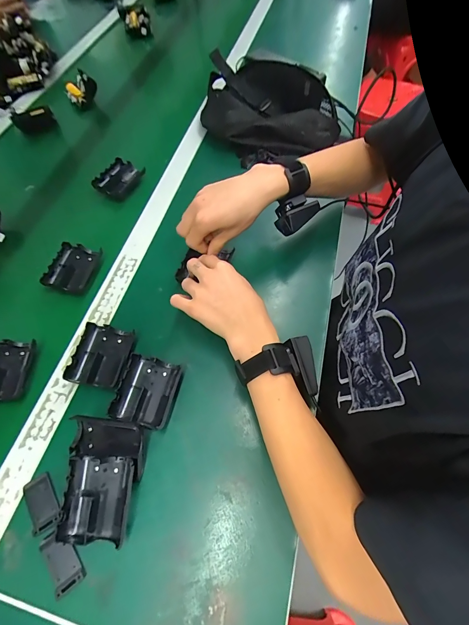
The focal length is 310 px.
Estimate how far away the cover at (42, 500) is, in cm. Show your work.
Edge pixels: (36, 478), (48, 528)
Physical span ~ 5.6 cm
Span in pixels = sqrt((48 - 36)**2 + (528 - 478)**2) = 51 px
Distance from the camera = focal length * physical span / span in pixels = 310 * 5.6 / 51 = 34.0 cm
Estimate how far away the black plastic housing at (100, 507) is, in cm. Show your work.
Edge pixels: (97, 458), (84, 545)
Physical span ~ 9.2 cm
Span in pixels = sqrt((97 - 84)**2 + (545 - 458)**2) = 88 px
Distance from the camera = focal length * physical span / span in pixels = 310 * 9.2 / 88 = 32.4 cm
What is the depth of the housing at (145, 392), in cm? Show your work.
Edge pixels: (157, 358), (135, 424)
Physical span ~ 8.3 cm
Span in pixels = sqrt((157 - 135)**2 + (424 - 358)**2) = 70 px
Distance from the camera = focal length * physical span / span in pixels = 310 * 8.3 / 70 = 36.8 cm
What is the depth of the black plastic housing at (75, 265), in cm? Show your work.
Edge pixels: (84, 247), (59, 292)
Physical span ~ 8.0 cm
Span in pixels = sqrt((84 - 59)**2 + (292 - 247)**2) = 51 px
Distance from the camera = focal length * physical span / span in pixels = 310 * 8.0 / 51 = 48.6 cm
